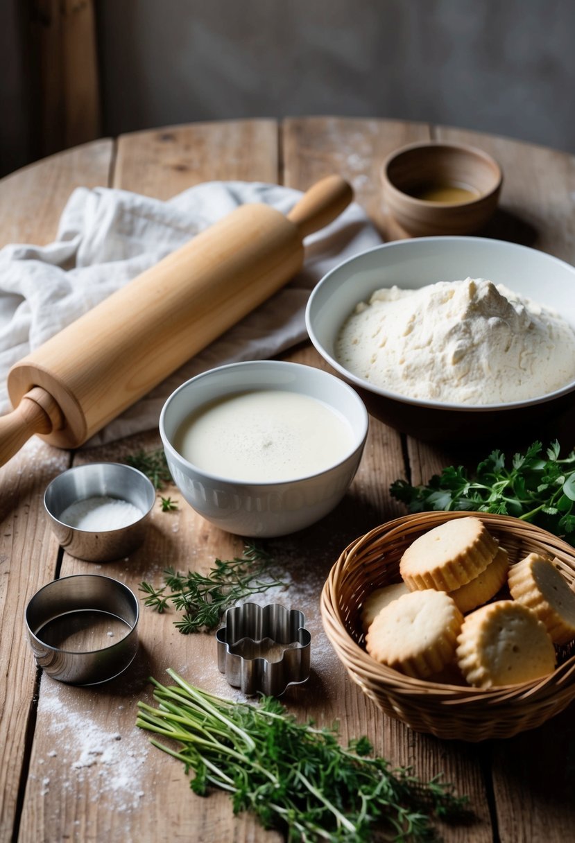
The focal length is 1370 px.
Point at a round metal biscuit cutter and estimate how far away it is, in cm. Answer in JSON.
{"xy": [83, 628], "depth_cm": 85.7}
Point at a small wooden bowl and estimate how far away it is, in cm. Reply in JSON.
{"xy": [441, 188], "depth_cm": 126.6}
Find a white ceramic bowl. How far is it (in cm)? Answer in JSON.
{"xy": [262, 496], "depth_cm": 86.4}
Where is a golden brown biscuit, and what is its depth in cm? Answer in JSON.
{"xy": [449, 554], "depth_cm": 78.9}
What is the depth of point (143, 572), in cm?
90.1
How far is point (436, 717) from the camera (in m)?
0.750
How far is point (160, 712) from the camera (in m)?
0.797
